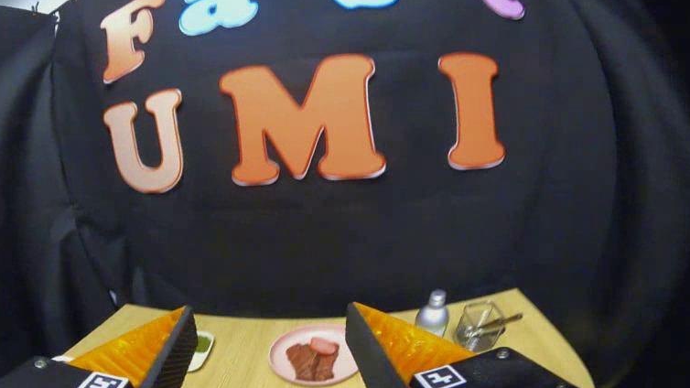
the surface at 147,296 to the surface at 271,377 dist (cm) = 72.5
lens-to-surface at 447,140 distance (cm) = 66.7
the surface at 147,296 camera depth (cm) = 88.1
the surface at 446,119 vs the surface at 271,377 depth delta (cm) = 19.2
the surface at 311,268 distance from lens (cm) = 73.9
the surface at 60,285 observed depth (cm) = 64.2
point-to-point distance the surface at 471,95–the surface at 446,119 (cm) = 10.4
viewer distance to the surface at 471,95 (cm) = 64.9
